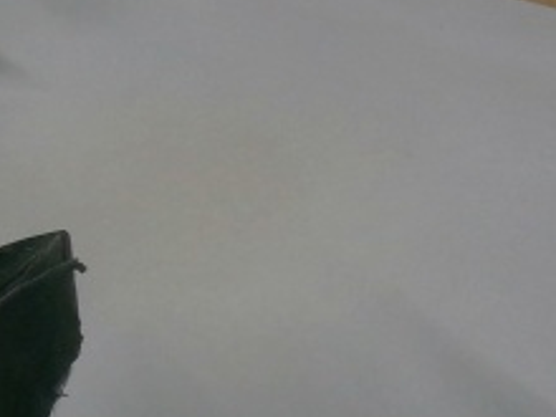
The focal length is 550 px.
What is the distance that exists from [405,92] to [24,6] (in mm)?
315

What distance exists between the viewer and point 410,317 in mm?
188

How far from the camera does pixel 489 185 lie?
9.68 inches

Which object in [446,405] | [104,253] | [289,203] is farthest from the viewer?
[289,203]

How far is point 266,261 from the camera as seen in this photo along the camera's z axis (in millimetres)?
212

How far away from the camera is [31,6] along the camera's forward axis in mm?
440

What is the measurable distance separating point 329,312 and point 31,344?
12.6 centimetres

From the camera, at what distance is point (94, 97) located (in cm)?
31.9

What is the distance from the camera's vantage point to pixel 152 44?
0.378 meters

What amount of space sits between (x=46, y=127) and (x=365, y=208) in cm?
17.6

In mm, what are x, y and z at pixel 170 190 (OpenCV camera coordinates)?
(-48, -8, 249)

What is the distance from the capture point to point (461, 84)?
0.324 meters

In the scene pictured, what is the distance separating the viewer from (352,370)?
17.2 centimetres

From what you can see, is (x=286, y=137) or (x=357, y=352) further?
(x=286, y=137)

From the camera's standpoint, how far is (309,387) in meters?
0.167

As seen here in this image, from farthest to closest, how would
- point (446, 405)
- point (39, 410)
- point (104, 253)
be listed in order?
point (104, 253) > point (446, 405) > point (39, 410)

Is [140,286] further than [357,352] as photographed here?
Yes

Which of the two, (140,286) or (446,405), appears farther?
(140,286)

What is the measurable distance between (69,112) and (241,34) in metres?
0.139

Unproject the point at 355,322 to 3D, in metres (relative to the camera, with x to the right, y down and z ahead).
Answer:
(0.026, 0.039, 0.187)

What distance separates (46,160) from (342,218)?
14.7cm

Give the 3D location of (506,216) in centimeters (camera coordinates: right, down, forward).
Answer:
(9.6, 0.3, 22.9)

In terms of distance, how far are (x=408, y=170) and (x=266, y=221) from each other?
74mm
